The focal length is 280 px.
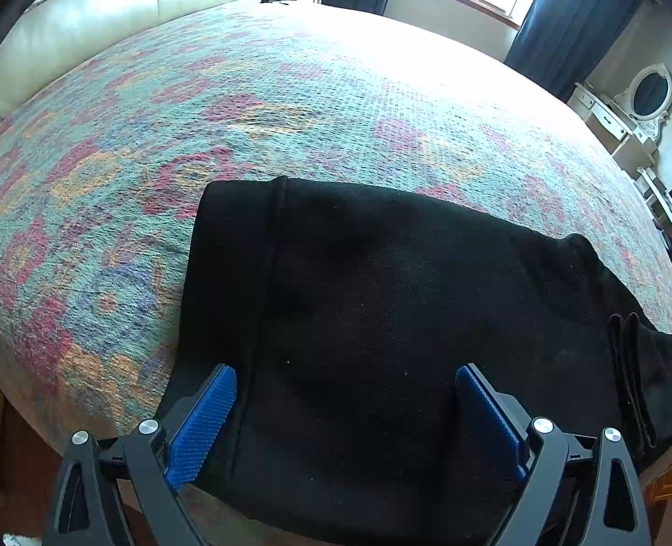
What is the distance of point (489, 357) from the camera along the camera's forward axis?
115mm

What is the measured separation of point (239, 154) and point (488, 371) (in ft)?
0.68

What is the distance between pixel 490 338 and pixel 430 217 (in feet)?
0.22

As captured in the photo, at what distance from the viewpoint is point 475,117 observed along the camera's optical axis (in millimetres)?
321

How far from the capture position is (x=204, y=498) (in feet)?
0.26

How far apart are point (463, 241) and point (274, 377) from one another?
0.369ft

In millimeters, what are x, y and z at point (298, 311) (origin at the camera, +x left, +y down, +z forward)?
(15, 15, 113)

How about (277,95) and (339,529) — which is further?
(277,95)

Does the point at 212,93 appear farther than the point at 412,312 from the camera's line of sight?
Yes

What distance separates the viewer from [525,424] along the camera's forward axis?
6.1 cm

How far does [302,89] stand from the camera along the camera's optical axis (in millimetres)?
262

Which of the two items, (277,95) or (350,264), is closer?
(350,264)

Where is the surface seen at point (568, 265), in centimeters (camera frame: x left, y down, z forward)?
(-16.3, -0.8, 15.0)

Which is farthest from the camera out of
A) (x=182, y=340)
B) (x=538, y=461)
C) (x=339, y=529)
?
(x=182, y=340)

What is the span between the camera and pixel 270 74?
0.28 m

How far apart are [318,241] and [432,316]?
0.06 meters

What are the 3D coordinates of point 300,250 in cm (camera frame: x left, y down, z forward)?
(1.5, -1.0, 12.0)

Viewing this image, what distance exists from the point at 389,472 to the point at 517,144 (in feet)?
1.37

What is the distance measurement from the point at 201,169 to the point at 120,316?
4.40 inches

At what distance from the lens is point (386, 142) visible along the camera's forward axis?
22.3 cm

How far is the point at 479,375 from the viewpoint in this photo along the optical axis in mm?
93

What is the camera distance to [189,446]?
0.06 m

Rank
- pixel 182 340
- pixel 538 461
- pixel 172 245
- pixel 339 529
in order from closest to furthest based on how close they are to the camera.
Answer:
pixel 538 461 < pixel 339 529 < pixel 182 340 < pixel 172 245
